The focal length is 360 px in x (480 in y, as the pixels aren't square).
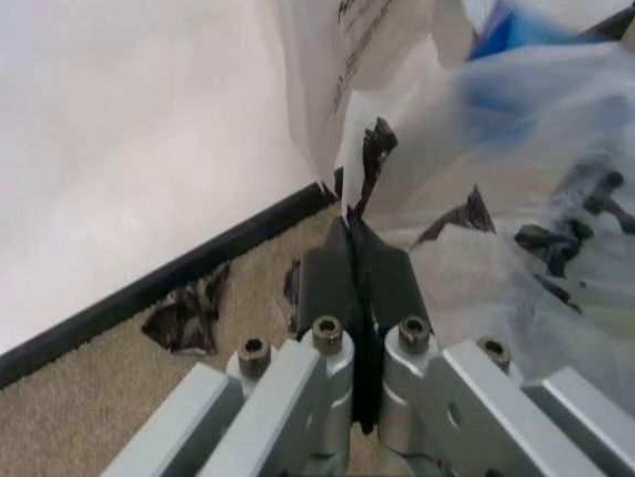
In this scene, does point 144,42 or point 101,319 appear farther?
point 101,319

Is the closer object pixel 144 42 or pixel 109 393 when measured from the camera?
pixel 144 42

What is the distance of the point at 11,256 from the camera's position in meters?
0.35

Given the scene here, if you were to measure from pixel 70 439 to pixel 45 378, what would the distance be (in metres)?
0.08

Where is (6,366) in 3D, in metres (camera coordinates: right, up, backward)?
(-0.388, -0.119, -0.446)

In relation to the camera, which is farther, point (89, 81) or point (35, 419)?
point (35, 419)

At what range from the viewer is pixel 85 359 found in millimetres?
482

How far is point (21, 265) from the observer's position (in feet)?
1.20

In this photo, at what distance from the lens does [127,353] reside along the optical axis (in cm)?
48.5

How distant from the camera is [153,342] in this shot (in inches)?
19.32

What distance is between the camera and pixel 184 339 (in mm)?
490

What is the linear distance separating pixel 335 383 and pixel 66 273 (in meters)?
0.42

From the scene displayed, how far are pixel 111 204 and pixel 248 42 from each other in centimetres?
18.8

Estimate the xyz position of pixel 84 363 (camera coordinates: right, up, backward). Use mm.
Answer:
(-311, -125, -480)

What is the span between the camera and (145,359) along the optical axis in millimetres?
483

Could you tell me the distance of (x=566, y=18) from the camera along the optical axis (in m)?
0.53

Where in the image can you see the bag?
(530, 136)

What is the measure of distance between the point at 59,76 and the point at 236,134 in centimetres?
15.9
